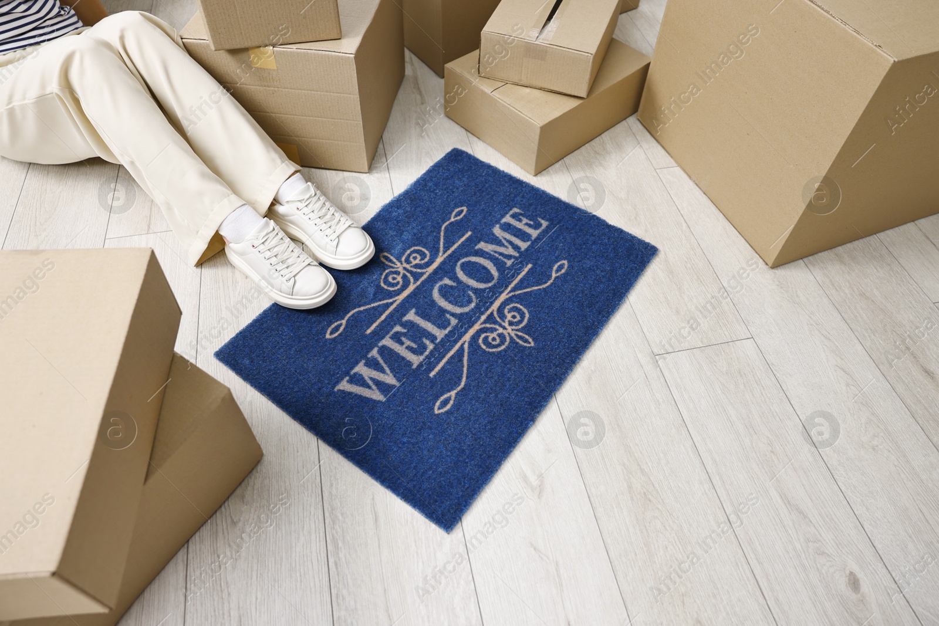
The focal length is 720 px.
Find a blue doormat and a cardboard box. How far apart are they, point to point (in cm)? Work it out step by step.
Blue doormat: pixel (444, 330), depth ≈ 125.6 cm
Cardboard box: pixel (544, 111), depth ≈ 143.1 cm
Difference across the image ≈ 47.1 cm
Depth difference = 143.1 - 125.6 = 17.5 cm
Distance = √(difference across the image² + depth difference²) = √(47.1² + 17.5²) = 50.2 cm
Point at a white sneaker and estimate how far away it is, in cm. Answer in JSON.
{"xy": [281, 268], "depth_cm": 125.9}
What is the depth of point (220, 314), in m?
1.273
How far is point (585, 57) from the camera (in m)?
1.376
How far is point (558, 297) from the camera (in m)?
1.309
